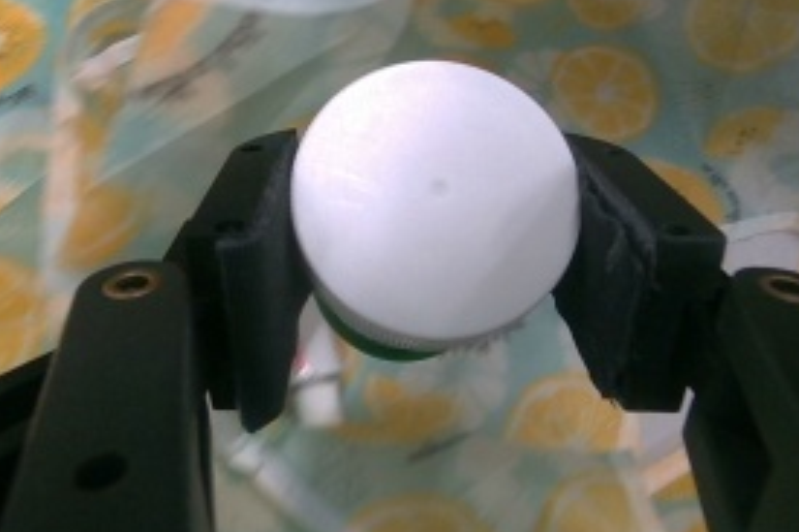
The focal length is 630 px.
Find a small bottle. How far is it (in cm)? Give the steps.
Pixel: (434, 202)
Edge pixels: (304, 250), (571, 150)
Apparent size = √((571 - 304)² + (250 - 150)²) = 285 px
True size ≈ 3.8 cm
Depth = focal length · true size / apparent size = 630 · 3.8 / 285 = 8.4 cm
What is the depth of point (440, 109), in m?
0.085
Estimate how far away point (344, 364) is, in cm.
22.2
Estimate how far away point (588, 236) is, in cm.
8.4
